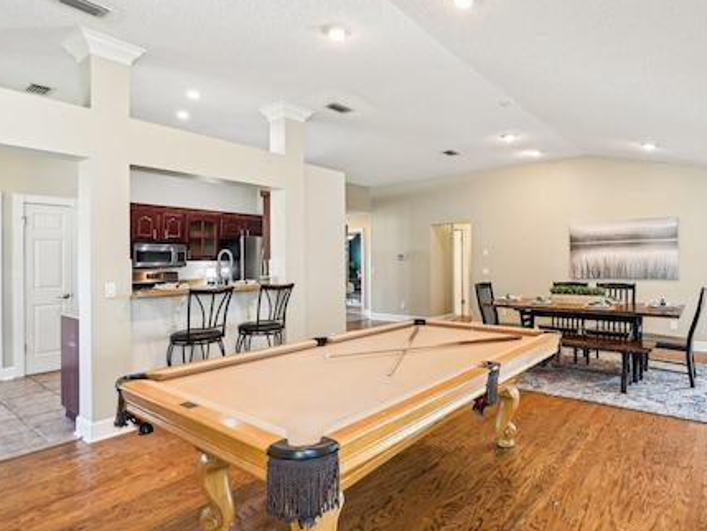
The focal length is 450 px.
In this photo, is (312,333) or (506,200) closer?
(312,333)

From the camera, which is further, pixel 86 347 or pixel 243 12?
pixel 86 347

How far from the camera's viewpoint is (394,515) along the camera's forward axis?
220cm

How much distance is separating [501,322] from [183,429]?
20.2 feet

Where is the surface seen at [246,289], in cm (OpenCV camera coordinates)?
(-95, 22, 426)

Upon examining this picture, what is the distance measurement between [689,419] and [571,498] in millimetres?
1744

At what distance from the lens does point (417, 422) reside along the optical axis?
1.62 m

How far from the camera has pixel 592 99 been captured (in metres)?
3.54

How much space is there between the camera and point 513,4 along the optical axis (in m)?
2.23

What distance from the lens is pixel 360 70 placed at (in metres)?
3.66

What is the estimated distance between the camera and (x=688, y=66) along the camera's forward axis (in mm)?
2538

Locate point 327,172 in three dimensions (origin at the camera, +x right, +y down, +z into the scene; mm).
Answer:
(-283, -1115, 5425)

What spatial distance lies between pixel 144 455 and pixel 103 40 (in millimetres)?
2885

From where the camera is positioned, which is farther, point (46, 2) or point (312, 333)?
point (312, 333)

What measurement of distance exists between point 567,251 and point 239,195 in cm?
554

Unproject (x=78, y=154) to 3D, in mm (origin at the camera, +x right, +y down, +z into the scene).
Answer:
(-1908, -786, 3401)

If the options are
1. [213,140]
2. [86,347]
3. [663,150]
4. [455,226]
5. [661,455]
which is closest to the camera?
[661,455]

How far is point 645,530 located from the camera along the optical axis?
1937 millimetres

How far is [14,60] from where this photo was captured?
3.82m

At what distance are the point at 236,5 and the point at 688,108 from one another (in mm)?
3394

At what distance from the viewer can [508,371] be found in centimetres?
236

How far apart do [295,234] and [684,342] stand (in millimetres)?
4134

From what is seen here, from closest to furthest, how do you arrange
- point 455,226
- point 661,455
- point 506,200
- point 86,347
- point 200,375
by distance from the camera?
point 200,375 < point 661,455 < point 86,347 < point 506,200 < point 455,226
